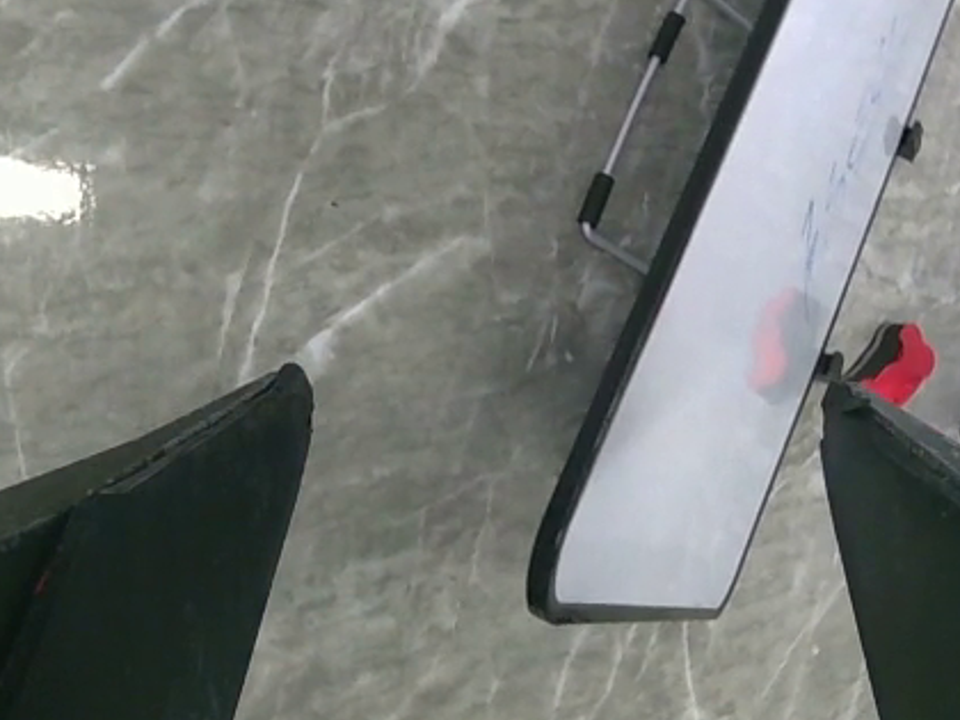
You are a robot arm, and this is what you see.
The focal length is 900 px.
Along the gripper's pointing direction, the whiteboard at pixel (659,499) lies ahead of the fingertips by 4.2 cm.
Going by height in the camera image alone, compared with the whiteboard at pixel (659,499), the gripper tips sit higher.
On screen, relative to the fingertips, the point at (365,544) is lower.
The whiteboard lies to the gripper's right.
